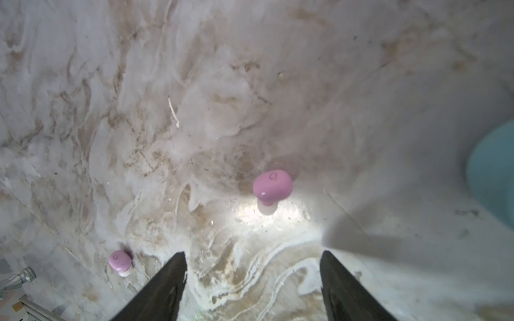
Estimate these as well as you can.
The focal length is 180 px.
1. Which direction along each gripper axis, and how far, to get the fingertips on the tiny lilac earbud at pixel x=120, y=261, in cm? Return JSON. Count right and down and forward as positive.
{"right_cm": -13.3, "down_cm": 8.1, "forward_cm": 5.8}
